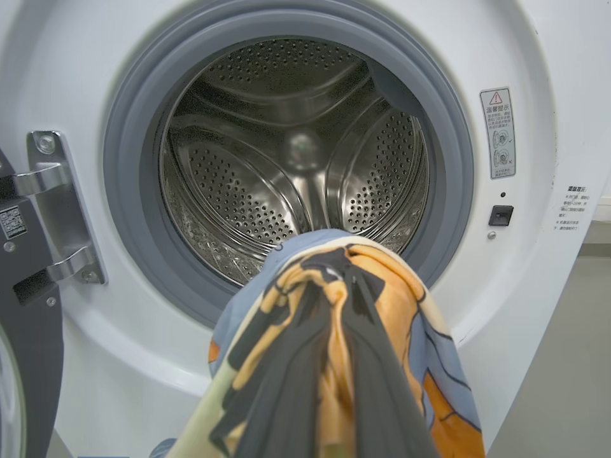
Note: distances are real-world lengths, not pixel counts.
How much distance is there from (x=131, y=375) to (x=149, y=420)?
7.1 centimetres

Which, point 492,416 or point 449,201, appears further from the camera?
point 492,416

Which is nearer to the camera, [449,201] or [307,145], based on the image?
[449,201]

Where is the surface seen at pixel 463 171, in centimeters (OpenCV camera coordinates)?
(14.5, -5.3, 27.5)

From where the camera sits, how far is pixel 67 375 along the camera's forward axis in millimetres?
340

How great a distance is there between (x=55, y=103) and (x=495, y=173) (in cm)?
36.6

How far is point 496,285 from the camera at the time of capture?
321mm

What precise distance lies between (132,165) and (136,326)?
6.49 inches

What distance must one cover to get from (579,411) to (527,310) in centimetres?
48.1

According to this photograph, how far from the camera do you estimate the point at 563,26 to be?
0.211 meters

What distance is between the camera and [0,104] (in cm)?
23.7

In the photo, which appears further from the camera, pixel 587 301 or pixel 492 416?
pixel 587 301

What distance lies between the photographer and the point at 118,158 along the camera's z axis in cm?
26.4

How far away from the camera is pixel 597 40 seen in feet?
0.701

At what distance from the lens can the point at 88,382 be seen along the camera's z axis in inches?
13.53

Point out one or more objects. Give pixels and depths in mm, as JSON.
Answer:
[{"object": "steel drum", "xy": [294, 166], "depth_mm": 598}]

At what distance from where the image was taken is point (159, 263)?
12.10 inches

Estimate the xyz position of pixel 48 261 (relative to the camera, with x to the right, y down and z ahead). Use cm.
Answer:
(-19.9, 2.5, 26.4)
